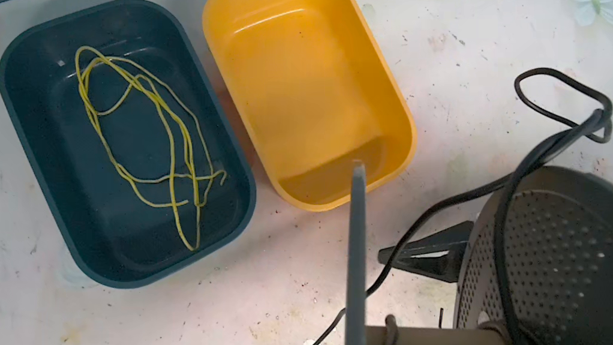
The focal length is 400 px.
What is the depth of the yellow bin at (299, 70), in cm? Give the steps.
Actual span ≈ 17.0 cm
Edges: (239, 115), (379, 48)
Apparent span = √((379 − 239)² + (115 − 48)²) = 155 px
Depth = focal length × actual span / apparent span = 400 × 17.0 / 155 = 43.9 cm
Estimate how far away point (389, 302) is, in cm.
45.7
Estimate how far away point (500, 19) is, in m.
0.561
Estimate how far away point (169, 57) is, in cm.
44.3
